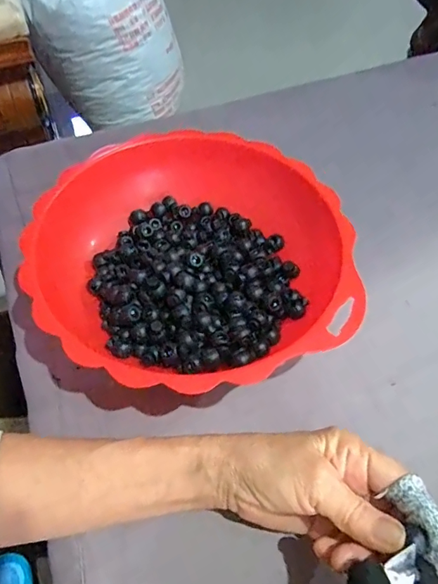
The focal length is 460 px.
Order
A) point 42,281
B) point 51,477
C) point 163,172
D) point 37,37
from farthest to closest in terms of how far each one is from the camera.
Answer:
point 37,37 > point 163,172 > point 42,281 > point 51,477

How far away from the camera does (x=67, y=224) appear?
0.377m

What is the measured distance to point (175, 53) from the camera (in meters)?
1.212

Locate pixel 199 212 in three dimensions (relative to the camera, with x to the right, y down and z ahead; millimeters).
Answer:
(-19, -75, 438)

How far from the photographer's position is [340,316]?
31.7 cm

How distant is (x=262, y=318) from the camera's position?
0.353 metres

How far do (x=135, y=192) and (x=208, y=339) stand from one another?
16.3cm

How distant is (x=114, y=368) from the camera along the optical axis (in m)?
0.289

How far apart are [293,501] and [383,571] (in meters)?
0.053

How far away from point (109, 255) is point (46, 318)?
0.104 meters

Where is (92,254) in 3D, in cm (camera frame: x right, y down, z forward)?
(-11.0, -3.2, 39.4)

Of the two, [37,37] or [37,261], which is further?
[37,37]

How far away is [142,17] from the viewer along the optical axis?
1.066 metres

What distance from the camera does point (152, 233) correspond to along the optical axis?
419 mm

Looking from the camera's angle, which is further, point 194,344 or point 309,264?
point 309,264

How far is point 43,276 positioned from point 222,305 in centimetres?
13.8

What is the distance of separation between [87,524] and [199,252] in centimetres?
21.8

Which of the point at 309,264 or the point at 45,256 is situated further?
the point at 309,264

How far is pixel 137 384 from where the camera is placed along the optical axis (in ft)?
0.930

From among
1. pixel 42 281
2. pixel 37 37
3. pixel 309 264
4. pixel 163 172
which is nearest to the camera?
pixel 42 281

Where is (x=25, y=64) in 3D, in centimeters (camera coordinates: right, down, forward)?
(-37.9, -44.5, 89.0)

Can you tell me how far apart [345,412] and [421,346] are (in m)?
0.092

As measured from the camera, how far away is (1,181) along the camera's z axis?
0.477 metres
